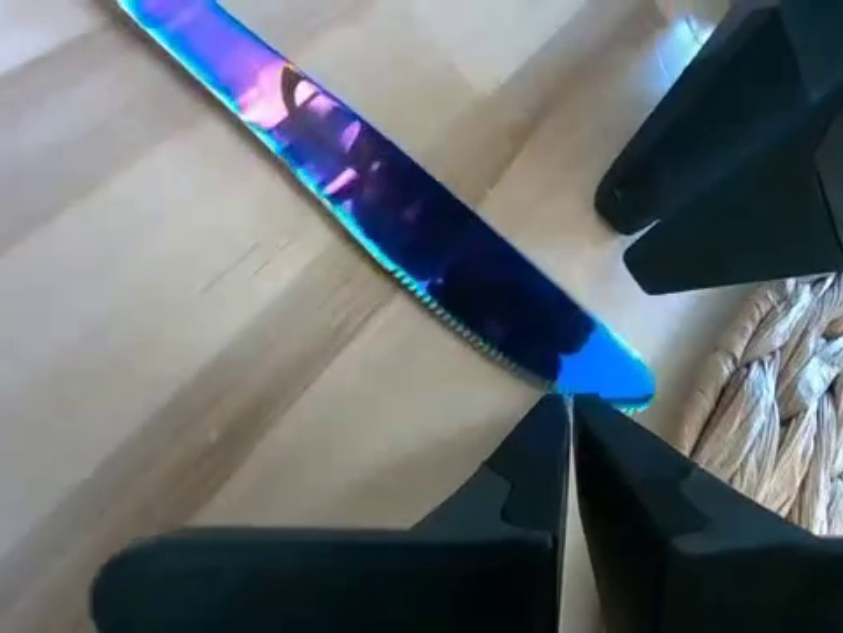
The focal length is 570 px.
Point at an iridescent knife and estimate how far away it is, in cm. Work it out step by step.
Location: (413, 225)
Edges: (354, 236), (415, 165)
Span in pixels = sqrt((415 - 354)^2 + (236 - 165)^2) = 94 px
Actual span: about 1.7 cm
Distance = focal length * actual span / span in pixels = 570 * 1.7 / 94 = 10.3 cm
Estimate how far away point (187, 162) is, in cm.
8.3
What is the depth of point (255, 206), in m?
0.087
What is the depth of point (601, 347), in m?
0.112
